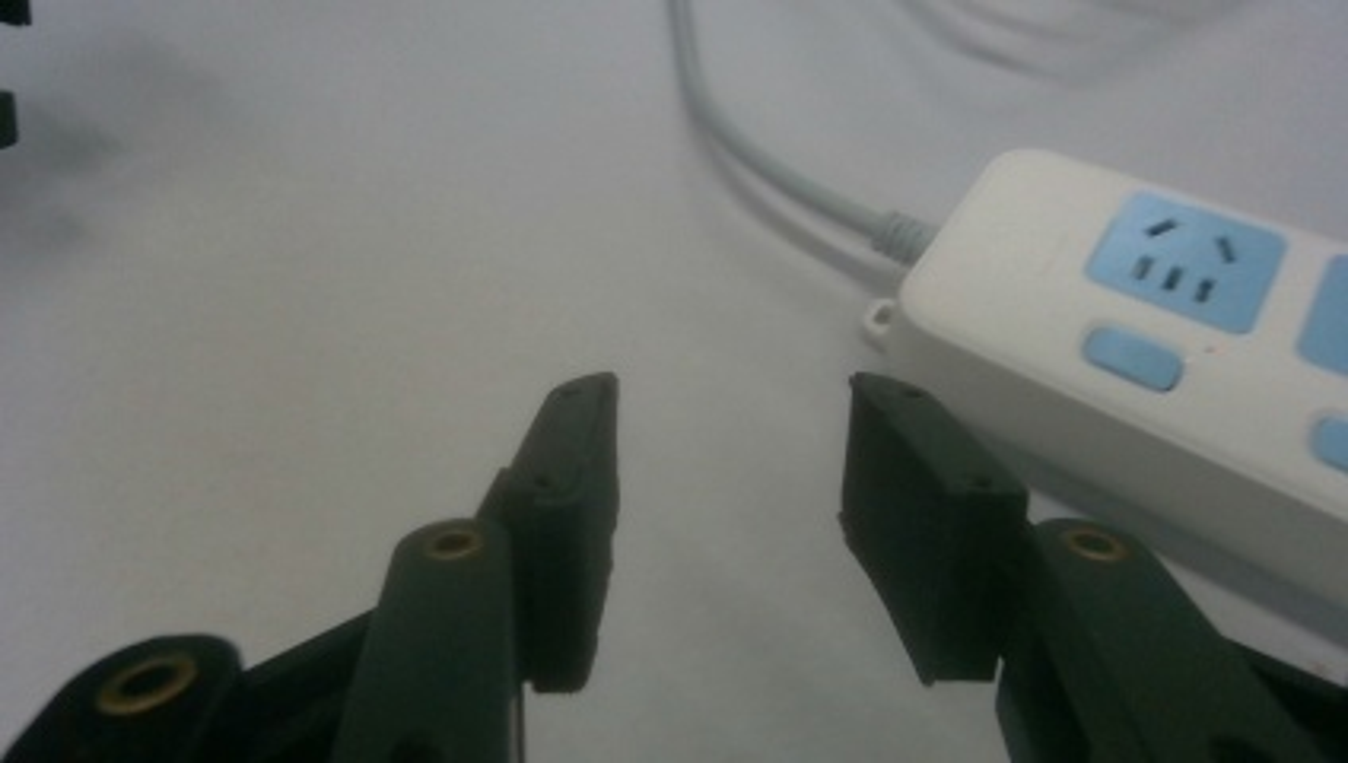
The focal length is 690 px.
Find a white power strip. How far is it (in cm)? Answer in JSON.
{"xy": [1117, 316], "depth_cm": 15.0}
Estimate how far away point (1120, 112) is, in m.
0.226
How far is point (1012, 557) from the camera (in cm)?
7.2
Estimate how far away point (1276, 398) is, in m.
0.135
